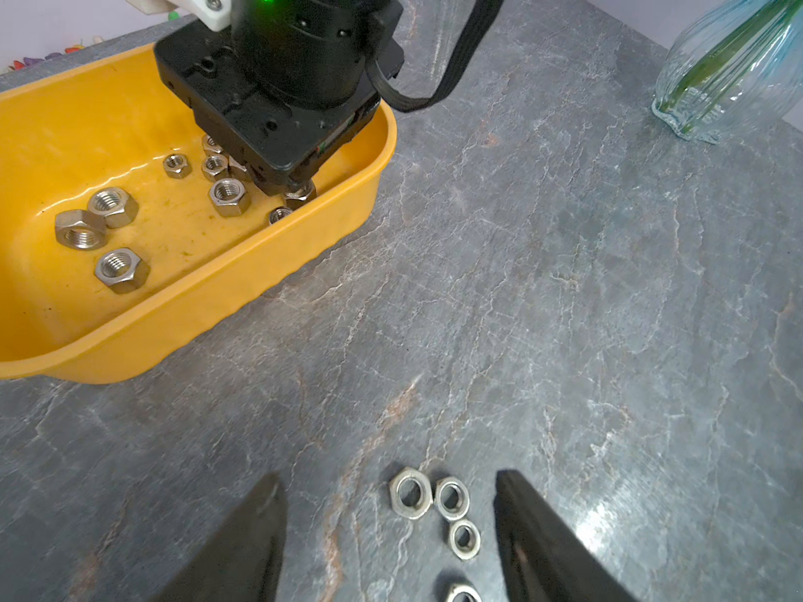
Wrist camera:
Does the TCP fall short of the yellow storage box near (x=32, y=104) after 20 cm along its heading?

No.

What lateral and vertical jog brings the TCP onto the line toward the yellow storage box near (x=32, y=104) (cm)? Digits only. Use signs: + is right and up.

-20.6, +9.3

